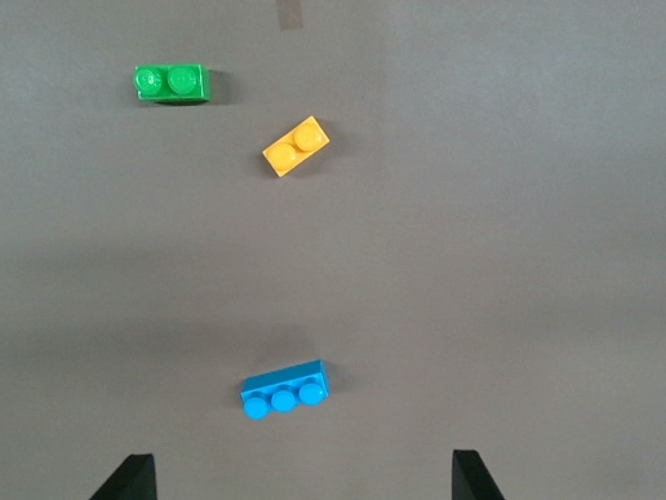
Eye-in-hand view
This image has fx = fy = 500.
move to the yellow block in tool frame	left: 0.032 m; up: 0.156 m; forward: 0.344 m
